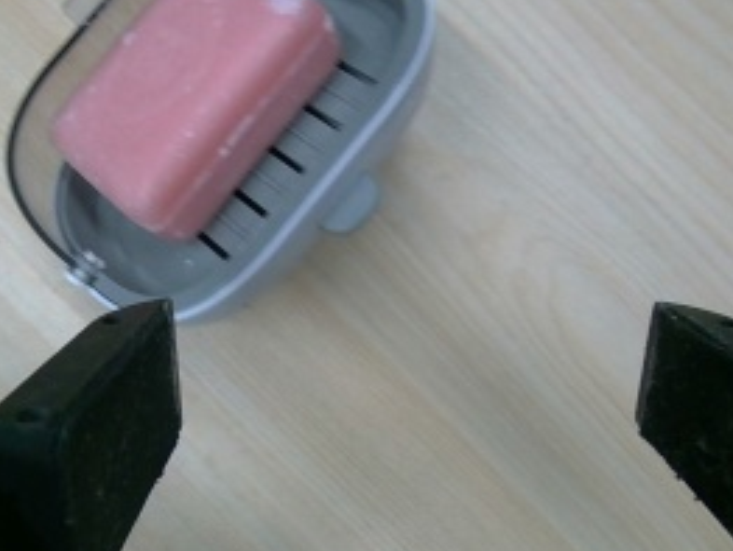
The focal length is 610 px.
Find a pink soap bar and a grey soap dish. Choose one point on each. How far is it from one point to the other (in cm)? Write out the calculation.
Pink soap bar: pixel (208, 76), depth ≈ 16.2 cm
Grey soap dish: pixel (306, 191), depth ≈ 17.1 cm
Gap across the image ≈ 3.9 cm
Depth gap = 17.1 - 16.2 = 0.9 cm
Straight-line distance = √(gap across the image² + depth gap²) = √(3.9² + 0.9²) = 4.0 cm
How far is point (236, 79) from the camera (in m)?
0.16
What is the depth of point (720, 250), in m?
0.23
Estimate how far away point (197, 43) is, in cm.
16.5
